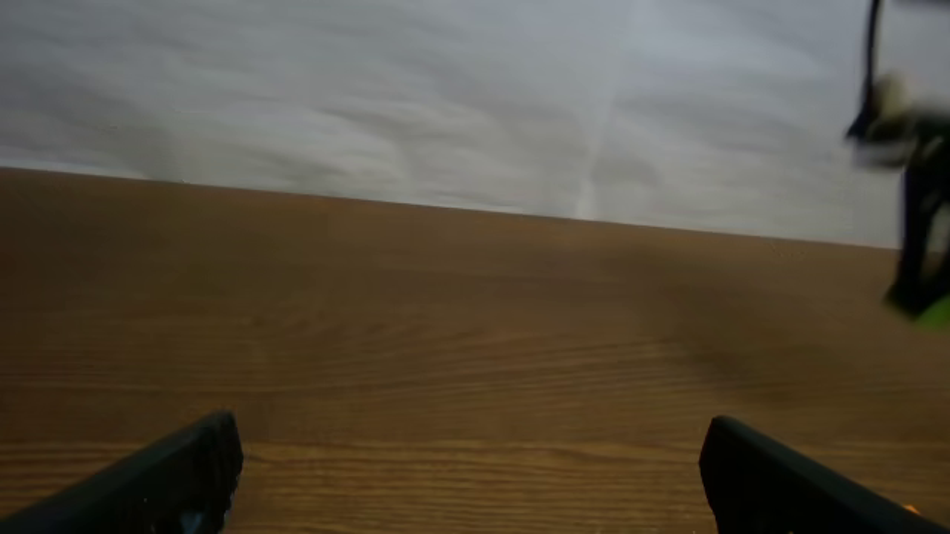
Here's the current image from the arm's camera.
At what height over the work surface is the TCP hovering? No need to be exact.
I'd estimate 18 centimetres.
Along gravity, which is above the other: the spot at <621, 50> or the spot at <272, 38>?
It's the spot at <621, 50>.
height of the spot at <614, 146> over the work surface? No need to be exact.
It's 11 centimetres up.
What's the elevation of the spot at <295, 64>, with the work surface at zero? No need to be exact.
It's 15 centimetres up.
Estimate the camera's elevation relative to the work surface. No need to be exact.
It's 25 centimetres up.
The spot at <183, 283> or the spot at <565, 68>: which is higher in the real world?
It's the spot at <565, 68>.
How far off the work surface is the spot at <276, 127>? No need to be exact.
It's 8 centimetres up.
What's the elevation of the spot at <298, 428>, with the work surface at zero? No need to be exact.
Its height is 0 centimetres.
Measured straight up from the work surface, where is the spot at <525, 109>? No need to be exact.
It's 14 centimetres up.
